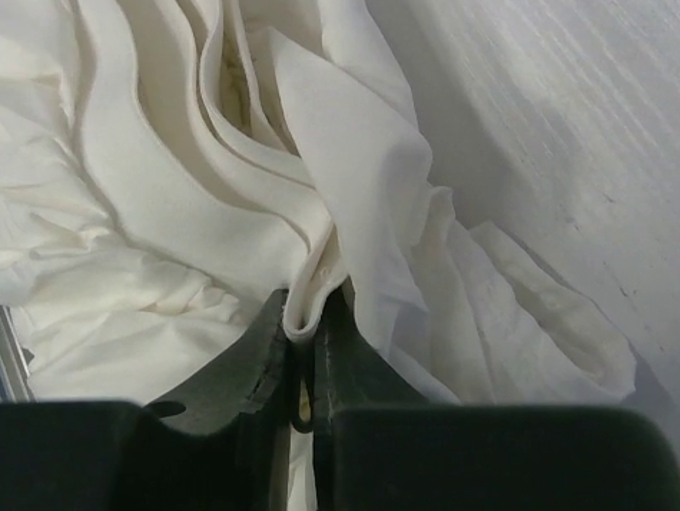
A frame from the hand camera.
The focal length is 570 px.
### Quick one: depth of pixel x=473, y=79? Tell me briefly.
The z-distance from the camera to pixel x=473, y=79 is 116 millimetres.

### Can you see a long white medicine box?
nope

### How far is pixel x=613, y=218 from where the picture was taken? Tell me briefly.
Pixel x=613, y=218 is at a depth of 104 millimetres.

